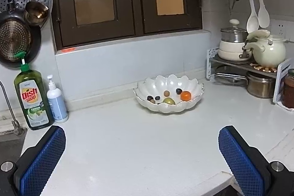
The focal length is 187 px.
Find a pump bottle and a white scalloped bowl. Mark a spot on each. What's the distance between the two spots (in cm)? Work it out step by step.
Pump bottle: pixel (57, 99), depth ≈ 64.1 cm
White scalloped bowl: pixel (168, 108), depth ≈ 64.0 cm
Difference in the image plane ≈ 41.1 cm
Depth difference = 64.1 − 64.0 = 0.1 cm
Distance = √(difference in the image plane² + depth difference²) = √(41.1² + 0.1²) = 41.1 cm
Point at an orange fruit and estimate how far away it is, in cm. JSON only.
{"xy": [185, 95], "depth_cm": 74.4}
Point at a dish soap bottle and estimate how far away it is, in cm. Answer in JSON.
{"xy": [32, 99], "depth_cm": 59.0}
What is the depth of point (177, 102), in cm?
75.6
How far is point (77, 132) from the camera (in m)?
0.608
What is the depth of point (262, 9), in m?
0.664
